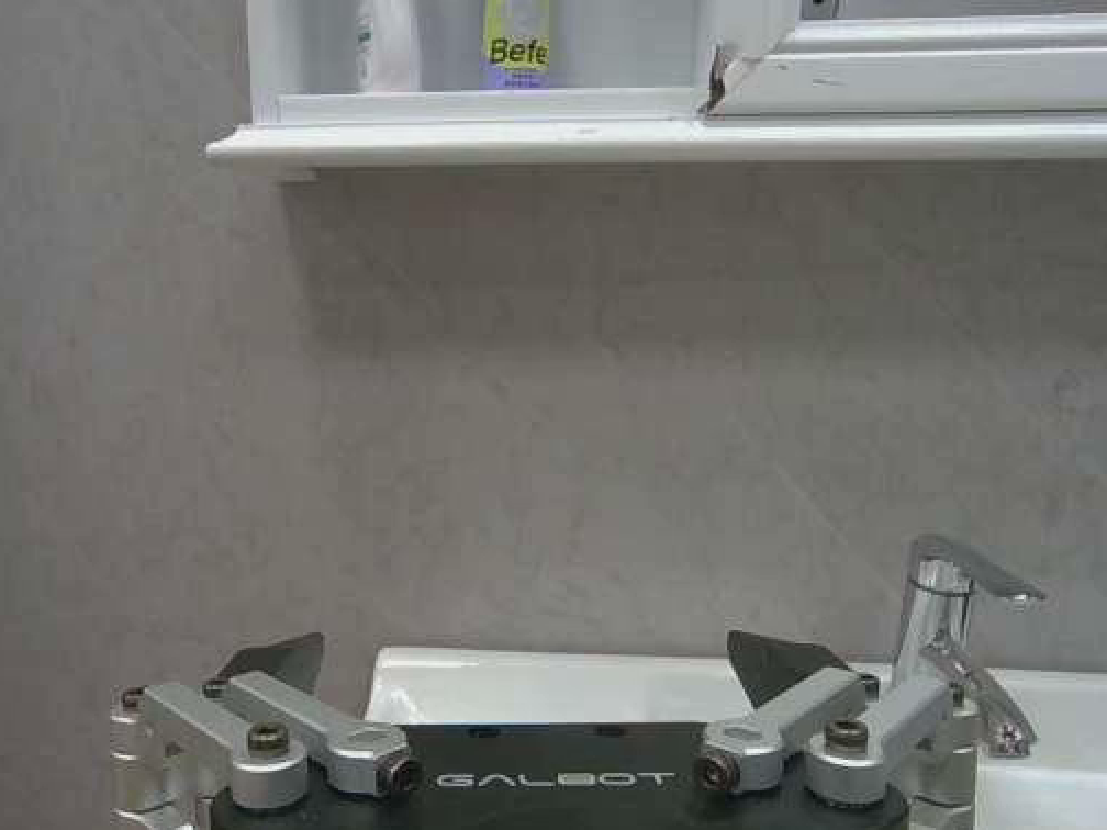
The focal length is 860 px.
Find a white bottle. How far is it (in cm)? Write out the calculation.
Location: (387, 31)
Edges: (358, 3), (415, 0)
Size in pixels = √((415 − 358)² + (3 − 0)²) = 57 px
True size ≈ 3.6 cm
Depth = focal length × true size ÷ size in pixels = 860 × 3.6 ÷ 57 = 54.3 cm
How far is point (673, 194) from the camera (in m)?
0.608
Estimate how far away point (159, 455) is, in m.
0.692
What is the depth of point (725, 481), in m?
0.647
